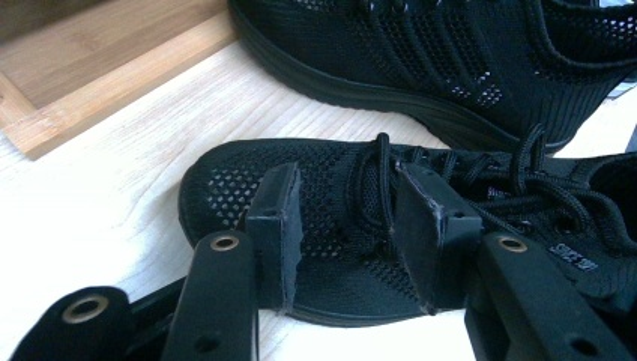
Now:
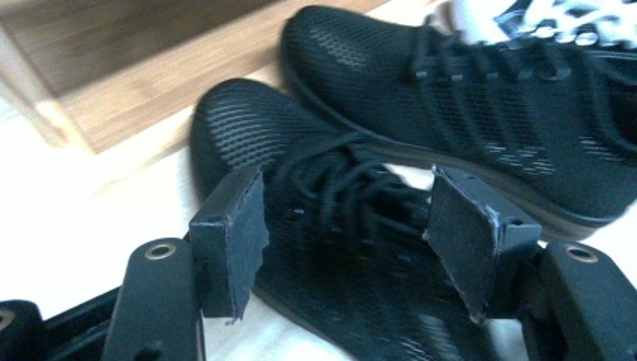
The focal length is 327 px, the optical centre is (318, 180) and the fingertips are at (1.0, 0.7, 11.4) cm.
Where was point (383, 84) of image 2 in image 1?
[336, 20]
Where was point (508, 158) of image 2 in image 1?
[460, 89]
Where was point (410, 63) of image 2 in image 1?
out of view
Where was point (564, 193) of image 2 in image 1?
[514, 120]
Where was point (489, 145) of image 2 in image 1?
[441, 76]
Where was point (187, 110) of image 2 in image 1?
[134, 63]
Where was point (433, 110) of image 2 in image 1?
[386, 43]
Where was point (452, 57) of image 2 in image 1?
out of view
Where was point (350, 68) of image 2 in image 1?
[302, 5]
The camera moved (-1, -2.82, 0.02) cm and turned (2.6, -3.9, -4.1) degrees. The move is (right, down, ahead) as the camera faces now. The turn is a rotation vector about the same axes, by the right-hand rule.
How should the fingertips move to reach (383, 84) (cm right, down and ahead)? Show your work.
Same point in image 1: (336, 20)
Lens distortion: small
Without the rotation = (336, 20) rotated by (-2.6, 3.9, 4.1) degrees = (369, 39)
Disparity in y = 39 - 84 = -45 px
Pixels from centre = 39 - 180 = -141 px
Depth = (focal length * move down - pixels from centre * move ahead) / disparity = (327 * (-2.82) - (-141) * 0.02) / (-45) = (-922.14 - (-2.82)) / (-45) = -919.32 / (-45) = 20.4 cm
Right of the camera = (x - centre x) * depth / focal length = (383 - 318) * 20.4 / 327 = 4.1 cm
Down from the camera = (y - centre y) * depth / focal length = (84 - 180) * 20.4 / 327 = -6.0 cm
From the fingertips = (right, down, depth) - fingertips = (4.1, -6.0, 20.4) - (1.0, 0.7, 11.4) = (3.1, -6.7, 9.0) cm
Would the fingertips close on that exact spot? no
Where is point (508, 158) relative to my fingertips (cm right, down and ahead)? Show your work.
Same point in image 1: (460, 89)
Lens distortion: small
Without the rotation = (460, 89) rotated by (-2.6, 3.9, 4.1) degrees = (491, 113)
Disparity in y = 113 - 158 = -45 px
Pixels from centre = 113 - 180 = -67 px
Depth = (focal length * move down - pixels from centre * move ahead) / disparity = (327 * (-2.82) - (-67) * 0.02) / (-45) = (-922.14 - (-1.34)) / (-45) = -920.8 / (-45) = 20.5 cm
Right of the camera = (x - centre x) * depth / focal length = (508 - 318) * 20.5 / 327 = 11.9 cm
Down from the camera = (y - centre y) * depth / focal length = (158 - 180) * 20.5 / 327 = -1.4 cm
From the fingertips = (right, down, depth) - fingertips = (11.9, -1.4, 20.5) - (1.0, 0.7, 11.4) = (10.9, -2.1, 9.1) cm
Would the fingertips close on that exact spot? no
